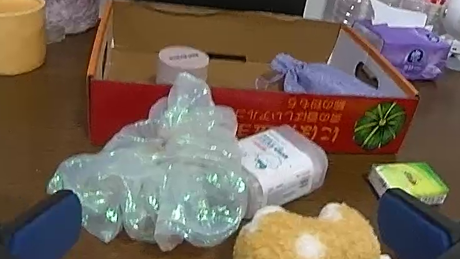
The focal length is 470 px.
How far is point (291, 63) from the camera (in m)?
0.581
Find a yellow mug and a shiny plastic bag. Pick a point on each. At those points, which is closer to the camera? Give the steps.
Yellow mug: pixel (4, 24), depth ≈ 48.5 cm
Shiny plastic bag: pixel (167, 182), depth ≈ 29.9 cm
Compare the depths: 29.9 < 48.5
Closer to the camera: shiny plastic bag
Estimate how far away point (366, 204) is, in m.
0.400
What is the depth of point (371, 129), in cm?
46.2
